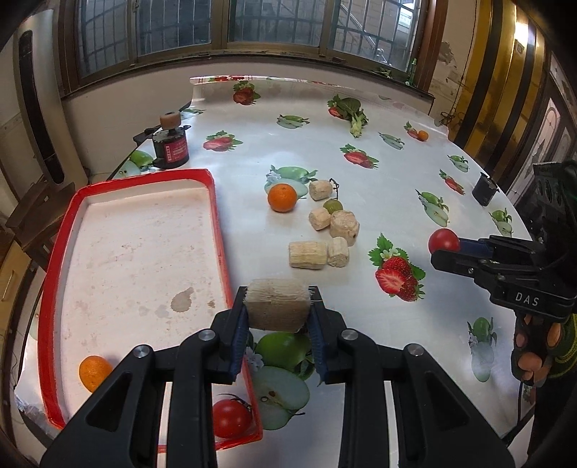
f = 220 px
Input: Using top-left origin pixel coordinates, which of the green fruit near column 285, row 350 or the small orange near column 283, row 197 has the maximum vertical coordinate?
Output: The green fruit
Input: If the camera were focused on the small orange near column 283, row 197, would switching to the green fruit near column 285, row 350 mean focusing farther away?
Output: No
